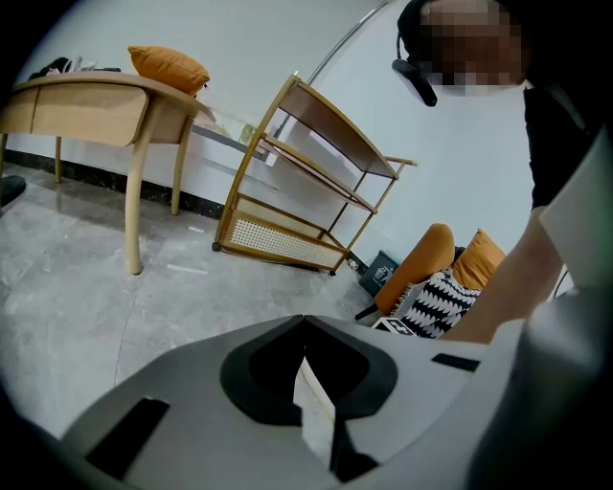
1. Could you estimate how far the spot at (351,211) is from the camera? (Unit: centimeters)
The distance from the camera to the spot at (351,211) is 108.5 cm.
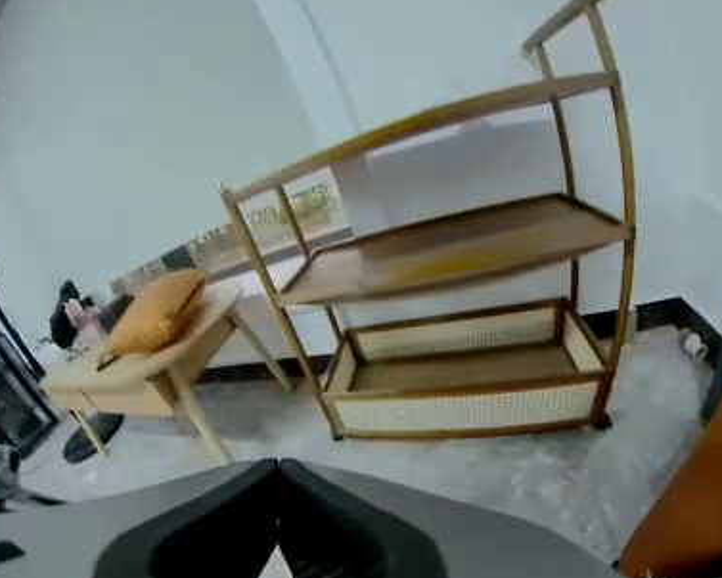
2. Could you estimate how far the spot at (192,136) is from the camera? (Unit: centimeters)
The distance from the camera to the spot at (192,136) is 87.6 cm.
